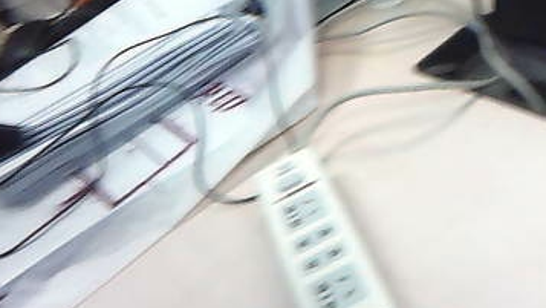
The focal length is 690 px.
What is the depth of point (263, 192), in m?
0.56
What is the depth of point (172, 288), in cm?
55.0
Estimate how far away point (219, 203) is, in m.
0.62
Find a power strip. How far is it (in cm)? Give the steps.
Pixel: (341, 296)
Edges: (288, 283), (362, 245)
Apparent span = sqrt((362 - 288)^2 + (283 - 245)^2) = 83 px
True span ≈ 5.5 cm
Depth = focal length * true span / apparent span = 690 * 5.5 / 83 = 45.7 cm
